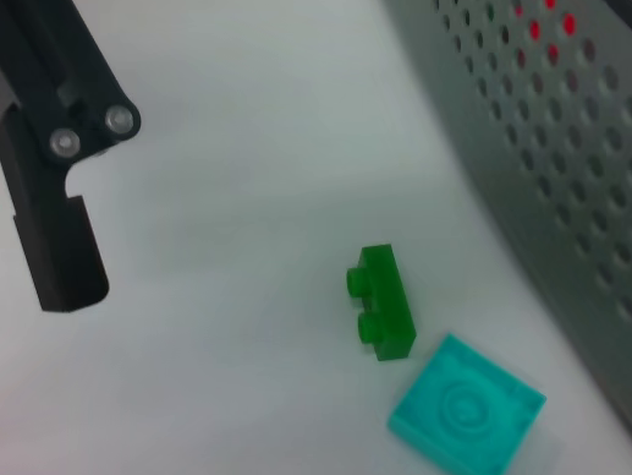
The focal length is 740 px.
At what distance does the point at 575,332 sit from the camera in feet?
0.72

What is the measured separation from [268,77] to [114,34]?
62 mm

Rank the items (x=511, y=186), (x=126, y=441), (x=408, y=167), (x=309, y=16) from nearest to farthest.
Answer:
(x=126, y=441) → (x=511, y=186) → (x=408, y=167) → (x=309, y=16)

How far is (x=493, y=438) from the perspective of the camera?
0.657 ft

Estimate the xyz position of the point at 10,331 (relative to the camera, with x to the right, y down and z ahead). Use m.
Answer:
(-0.088, 0.027, 0.214)

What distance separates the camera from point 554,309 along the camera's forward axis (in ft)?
0.74

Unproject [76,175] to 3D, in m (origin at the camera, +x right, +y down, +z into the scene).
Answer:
(-0.080, -0.021, 0.247)

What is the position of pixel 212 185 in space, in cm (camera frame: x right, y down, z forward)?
(-3.5, -1.8, 25.0)

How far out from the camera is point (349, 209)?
25.0 centimetres

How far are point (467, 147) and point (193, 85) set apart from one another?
4.05 inches

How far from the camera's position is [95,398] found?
0.20 m

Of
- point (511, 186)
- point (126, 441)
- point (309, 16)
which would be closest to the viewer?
point (126, 441)

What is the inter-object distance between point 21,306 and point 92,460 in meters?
0.05

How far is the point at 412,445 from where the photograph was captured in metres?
0.20

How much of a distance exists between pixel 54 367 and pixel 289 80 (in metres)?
0.14

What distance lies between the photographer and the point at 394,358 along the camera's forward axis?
0.22m

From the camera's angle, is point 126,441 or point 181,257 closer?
point 126,441

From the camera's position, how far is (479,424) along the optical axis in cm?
20.3

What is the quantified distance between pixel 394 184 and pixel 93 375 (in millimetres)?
117

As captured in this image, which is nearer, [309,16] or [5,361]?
[5,361]

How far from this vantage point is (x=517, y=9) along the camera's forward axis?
8.16 inches

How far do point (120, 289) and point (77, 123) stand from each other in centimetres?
9.4

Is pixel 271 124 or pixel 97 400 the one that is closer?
pixel 97 400
